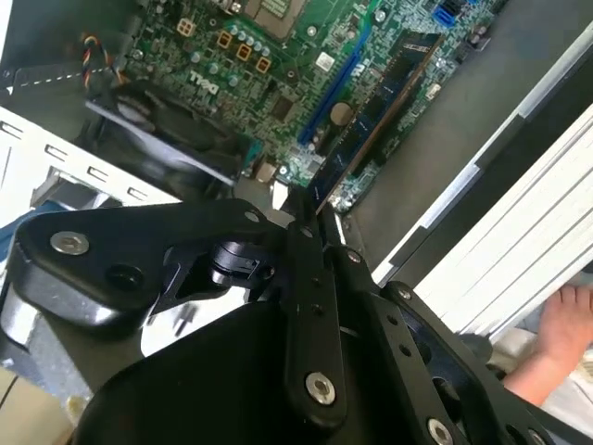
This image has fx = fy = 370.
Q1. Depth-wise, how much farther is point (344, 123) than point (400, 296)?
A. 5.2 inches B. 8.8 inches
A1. B.

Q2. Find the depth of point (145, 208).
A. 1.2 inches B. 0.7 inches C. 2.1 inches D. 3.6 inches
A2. D.

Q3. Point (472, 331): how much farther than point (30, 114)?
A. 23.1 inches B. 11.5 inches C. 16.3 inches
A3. B.

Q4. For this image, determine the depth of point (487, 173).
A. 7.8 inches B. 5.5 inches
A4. A.

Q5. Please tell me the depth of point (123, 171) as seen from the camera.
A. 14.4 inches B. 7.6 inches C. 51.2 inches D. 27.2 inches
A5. B.

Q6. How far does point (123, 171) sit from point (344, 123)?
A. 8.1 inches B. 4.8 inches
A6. A.

